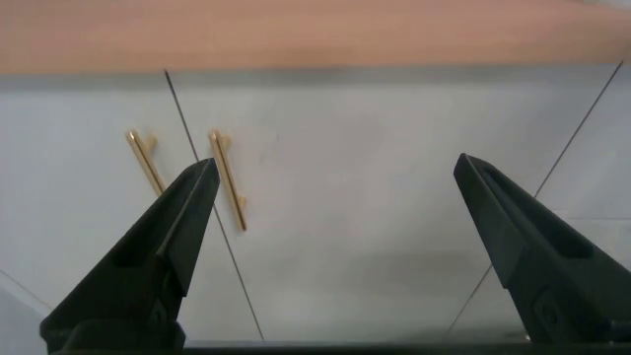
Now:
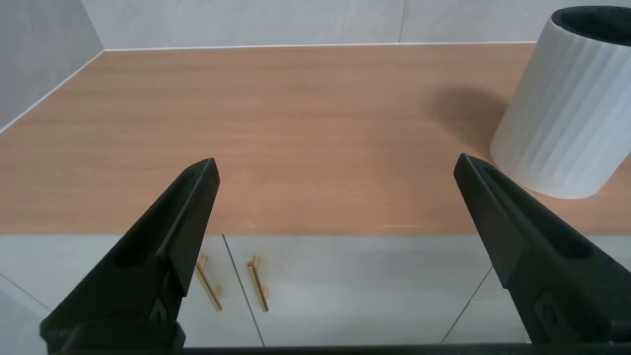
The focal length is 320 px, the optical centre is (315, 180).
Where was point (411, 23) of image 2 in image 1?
out of view
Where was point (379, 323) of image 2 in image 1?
[395, 257]
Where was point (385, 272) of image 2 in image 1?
[413, 141]
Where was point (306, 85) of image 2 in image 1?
out of view
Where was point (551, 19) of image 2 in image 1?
out of view
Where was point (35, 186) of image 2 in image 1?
out of view
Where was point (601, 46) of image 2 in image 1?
out of view
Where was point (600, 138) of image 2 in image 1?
out of view
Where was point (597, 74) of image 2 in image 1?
out of view
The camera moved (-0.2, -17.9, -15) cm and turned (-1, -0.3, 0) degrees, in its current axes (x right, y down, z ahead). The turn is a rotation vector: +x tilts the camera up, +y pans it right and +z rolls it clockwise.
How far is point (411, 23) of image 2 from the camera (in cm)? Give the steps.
Same point in image 1: out of view, so can't triangulate
Depth: about 77.7 cm
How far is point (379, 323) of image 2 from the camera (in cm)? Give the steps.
Same point in image 1: (395, 257)
Lens distortion: small
Corrected for the turn = (395, 257) rotated by (1, 0.3, 0) degrees = (396, 251)
Parallax in y = 251 - 323 = -72 px
Pixels from centre = 251 - 180 = 71 px
Depth = (focal length * move down - pixels from centre * move ahead) / parallax = (320 * (-17.9) - 71 * (-15)) / (-72) = (-5728 - (-1065)) / (-72) = -4663 / (-72) = 64.8 cm
